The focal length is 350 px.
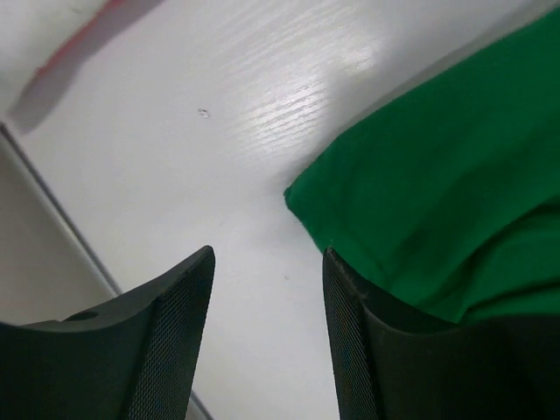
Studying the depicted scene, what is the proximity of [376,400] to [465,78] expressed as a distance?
0.461ft

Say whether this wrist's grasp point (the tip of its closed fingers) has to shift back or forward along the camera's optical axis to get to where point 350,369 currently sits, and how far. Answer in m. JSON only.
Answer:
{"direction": "back", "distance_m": 0.067}

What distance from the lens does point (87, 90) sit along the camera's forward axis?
0.708 ft

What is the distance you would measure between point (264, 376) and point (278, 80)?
22.7cm

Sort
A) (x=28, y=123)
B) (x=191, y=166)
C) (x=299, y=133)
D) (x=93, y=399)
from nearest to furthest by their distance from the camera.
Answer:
(x=93, y=399) < (x=299, y=133) < (x=191, y=166) < (x=28, y=123)

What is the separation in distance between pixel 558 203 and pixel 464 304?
0.069 meters

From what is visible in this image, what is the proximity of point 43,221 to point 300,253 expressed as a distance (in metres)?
0.223

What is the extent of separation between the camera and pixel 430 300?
19.6 centimetres

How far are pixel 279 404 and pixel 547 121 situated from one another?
27.3 cm

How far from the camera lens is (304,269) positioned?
0.731ft

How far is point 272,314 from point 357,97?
158mm

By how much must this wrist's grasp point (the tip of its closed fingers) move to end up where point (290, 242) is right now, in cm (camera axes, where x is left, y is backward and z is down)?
(-1.3, -6.8, 0.2)

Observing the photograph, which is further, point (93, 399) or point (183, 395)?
point (183, 395)

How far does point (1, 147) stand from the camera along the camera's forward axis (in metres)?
0.267

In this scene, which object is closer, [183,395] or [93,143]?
[183,395]

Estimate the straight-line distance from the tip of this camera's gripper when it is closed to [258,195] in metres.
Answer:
0.067

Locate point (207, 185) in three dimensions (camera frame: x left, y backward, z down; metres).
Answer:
(0.046, -0.218, -0.017)

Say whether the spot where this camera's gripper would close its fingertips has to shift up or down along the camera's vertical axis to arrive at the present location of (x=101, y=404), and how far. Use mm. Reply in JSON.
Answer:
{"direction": "down", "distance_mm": 18}

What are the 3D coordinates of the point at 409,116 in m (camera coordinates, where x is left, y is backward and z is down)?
(-0.062, -0.163, -0.046)

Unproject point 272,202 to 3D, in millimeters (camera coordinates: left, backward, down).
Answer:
(5, -209, -6)

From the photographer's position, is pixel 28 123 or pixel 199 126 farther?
pixel 28 123

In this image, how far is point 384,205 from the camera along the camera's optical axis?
0.610 feet

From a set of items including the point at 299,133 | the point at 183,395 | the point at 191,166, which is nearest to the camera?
the point at 183,395

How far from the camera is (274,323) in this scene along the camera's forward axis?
251 mm

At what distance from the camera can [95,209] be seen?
258mm

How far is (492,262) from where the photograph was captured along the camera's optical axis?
17.6 cm

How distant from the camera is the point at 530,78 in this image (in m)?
0.139
